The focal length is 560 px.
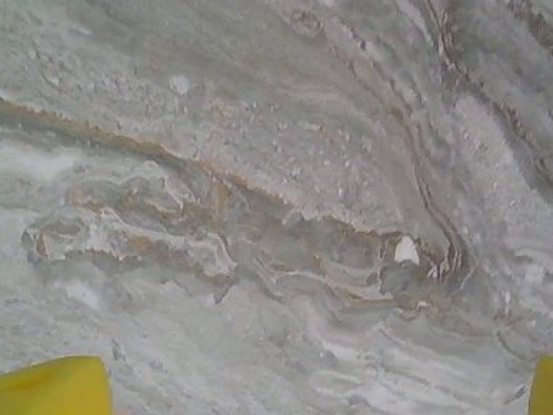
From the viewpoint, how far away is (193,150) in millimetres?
298

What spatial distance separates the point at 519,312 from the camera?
415mm

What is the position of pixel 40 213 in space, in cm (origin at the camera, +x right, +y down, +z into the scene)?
(-10.7, 0.3, 26.1)

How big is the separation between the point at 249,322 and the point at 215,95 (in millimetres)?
124

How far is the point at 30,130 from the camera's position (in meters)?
0.261

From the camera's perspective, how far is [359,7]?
35.8 centimetres

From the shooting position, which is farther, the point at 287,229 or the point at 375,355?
the point at 375,355

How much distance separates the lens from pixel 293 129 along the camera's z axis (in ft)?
1.078

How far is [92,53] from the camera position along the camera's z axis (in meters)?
0.276

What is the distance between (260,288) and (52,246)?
0.109 m

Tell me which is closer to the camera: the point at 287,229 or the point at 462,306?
the point at 287,229

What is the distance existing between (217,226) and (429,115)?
0.176 m

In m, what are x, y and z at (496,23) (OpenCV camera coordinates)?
(0.174, -0.145, 0.424)

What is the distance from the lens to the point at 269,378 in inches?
12.27

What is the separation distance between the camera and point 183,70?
298 mm

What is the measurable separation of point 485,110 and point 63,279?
1.024ft

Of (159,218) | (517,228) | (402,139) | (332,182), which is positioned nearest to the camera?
(159,218)

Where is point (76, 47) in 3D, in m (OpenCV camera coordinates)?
(-0.096, -0.077, 0.272)

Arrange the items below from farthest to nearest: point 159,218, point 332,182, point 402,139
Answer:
point 402,139
point 332,182
point 159,218

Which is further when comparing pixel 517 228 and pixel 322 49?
pixel 517 228

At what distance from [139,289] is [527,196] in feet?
1.007

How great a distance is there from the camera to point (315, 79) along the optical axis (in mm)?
338

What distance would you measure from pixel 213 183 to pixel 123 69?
7.4cm
